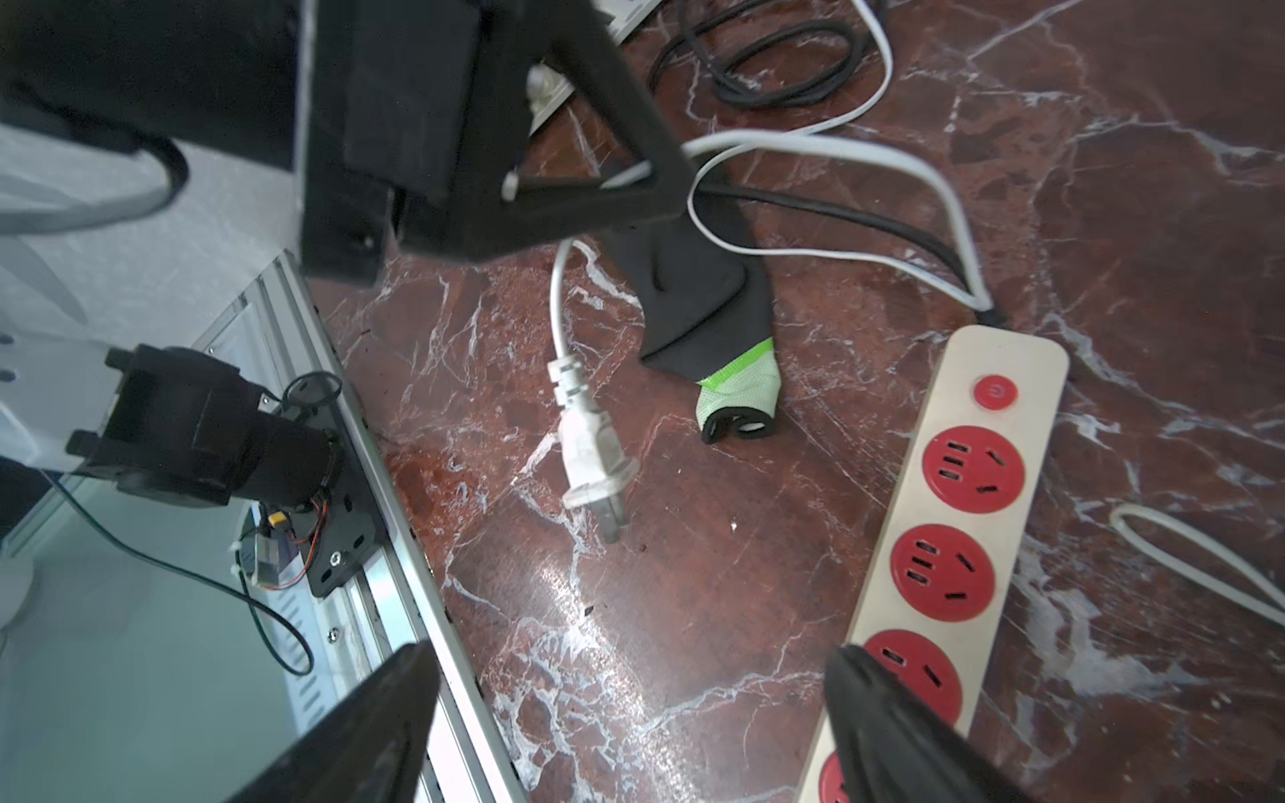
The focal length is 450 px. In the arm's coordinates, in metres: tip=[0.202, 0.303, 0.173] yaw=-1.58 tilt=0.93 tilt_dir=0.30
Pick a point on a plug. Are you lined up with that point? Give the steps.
Plug: at (600, 470)
Spot straight below the gripper: (748, 634)
Gap right in the picture ≈ -0.018 m
Gap up in the picture ≈ 0.047 m
Picture right, in the arm's axes = (cos(yaw), sin(yaw)) = (cos(-1.58), sin(-1.58)) = (-0.009, -1.000)
Picture up, in the arm's axes = (-sin(yaw), cos(yaw)) = (1.000, -0.009)
Move = gap right × picture right + gap up × picture up = -0.018 × (-0.009, -1.000) + 0.047 × (1.000, -0.009) = (0.047, 0.018) m
Goal = tip + move = (0.202, 0.303) + (0.047, 0.018) = (0.249, 0.321) m
Length of the move = √(0.047² + 0.018²) = 0.050 m
Lined up (within 0.02 m)? 0.050 ≥ 0.02, so no
